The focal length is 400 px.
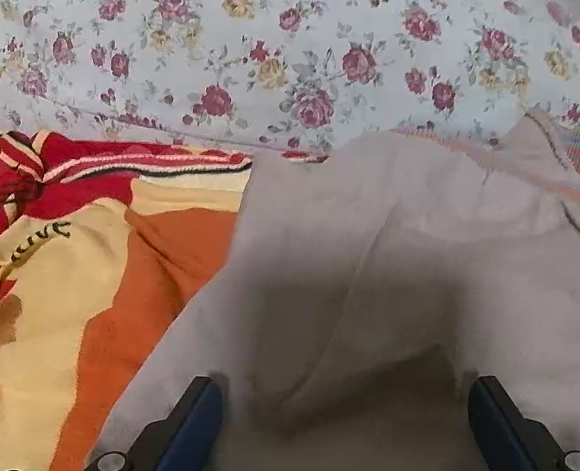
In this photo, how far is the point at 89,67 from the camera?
28.7cm

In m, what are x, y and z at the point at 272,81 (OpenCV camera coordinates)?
(-0.016, -0.114, 0.279)

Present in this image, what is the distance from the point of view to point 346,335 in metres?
0.128

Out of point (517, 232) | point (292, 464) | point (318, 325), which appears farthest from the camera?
point (517, 232)

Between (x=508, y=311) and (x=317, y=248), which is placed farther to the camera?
(x=317, y=248)

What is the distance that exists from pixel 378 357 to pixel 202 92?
0.799 ft

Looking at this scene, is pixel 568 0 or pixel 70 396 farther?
pixel 568 0

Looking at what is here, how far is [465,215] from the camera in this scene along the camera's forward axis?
0.547 feet

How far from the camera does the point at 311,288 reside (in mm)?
140

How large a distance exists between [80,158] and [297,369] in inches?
11.01

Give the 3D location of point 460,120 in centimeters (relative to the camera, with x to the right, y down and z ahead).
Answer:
(12.5, -9.0, 27.2)

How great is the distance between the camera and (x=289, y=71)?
0.275 meters

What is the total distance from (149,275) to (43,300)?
6.5 centimetres

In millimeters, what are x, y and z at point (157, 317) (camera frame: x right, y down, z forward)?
(-62, 36, 175)

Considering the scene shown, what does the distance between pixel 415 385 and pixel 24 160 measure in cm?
34.7

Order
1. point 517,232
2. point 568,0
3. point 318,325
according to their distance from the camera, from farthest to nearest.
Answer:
point 568,0
point 517,232
point 318,325

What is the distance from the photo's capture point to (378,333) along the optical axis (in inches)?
4.99

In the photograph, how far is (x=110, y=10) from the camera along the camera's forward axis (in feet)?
0.910

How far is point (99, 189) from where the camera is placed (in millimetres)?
272

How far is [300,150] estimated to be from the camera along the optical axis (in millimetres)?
298

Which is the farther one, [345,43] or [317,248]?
[345,43]

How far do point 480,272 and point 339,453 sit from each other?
0.274 feet
